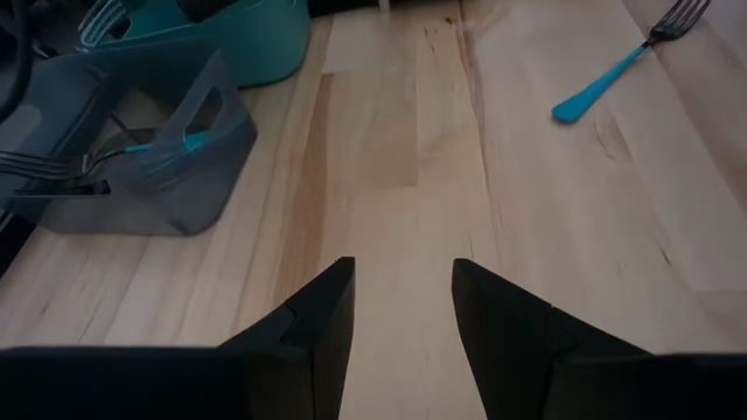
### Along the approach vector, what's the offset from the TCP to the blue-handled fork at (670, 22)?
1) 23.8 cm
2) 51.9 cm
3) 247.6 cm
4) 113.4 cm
1)

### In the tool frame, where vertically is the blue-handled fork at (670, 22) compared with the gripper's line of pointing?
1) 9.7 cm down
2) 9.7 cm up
2)

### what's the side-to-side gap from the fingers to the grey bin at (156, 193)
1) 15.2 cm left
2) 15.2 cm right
1)

